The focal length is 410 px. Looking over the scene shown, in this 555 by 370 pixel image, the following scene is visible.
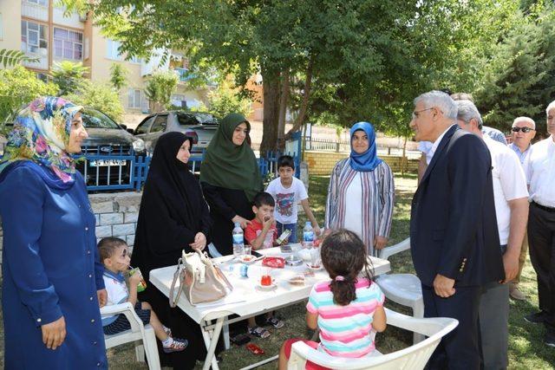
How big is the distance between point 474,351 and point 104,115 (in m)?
7.31

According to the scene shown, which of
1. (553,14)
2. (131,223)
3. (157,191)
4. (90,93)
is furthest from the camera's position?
(90,93)

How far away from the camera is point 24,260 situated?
1.79 m

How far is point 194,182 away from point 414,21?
20.1 feet

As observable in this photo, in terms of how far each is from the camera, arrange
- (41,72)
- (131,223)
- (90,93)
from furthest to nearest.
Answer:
(41,72) → (90,93) → (131,223)

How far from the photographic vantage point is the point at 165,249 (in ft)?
10.3

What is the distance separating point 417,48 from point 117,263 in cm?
704

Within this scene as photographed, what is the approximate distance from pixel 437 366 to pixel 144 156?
5.03 metres

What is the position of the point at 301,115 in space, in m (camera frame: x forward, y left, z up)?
(8.77, -0.51, 1.49)

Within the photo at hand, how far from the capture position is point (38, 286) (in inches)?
71.3

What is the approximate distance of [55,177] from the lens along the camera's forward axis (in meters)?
1.95

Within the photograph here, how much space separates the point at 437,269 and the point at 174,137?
2.12 meters

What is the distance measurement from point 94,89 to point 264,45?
16.1 m

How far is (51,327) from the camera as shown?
187cm

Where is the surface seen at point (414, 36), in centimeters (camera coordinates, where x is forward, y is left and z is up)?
(762, -256, 277)

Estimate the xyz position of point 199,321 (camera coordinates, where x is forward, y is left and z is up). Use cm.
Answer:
(223, 43, -75)

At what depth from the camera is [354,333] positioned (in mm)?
2004

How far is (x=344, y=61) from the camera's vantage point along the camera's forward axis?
6.91 m

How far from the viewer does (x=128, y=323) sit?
2789 millimetres

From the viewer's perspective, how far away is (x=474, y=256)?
88.6 inches

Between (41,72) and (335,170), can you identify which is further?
(41,72)

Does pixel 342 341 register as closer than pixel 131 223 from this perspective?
Yes

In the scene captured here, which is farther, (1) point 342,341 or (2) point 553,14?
(2) point 553,14
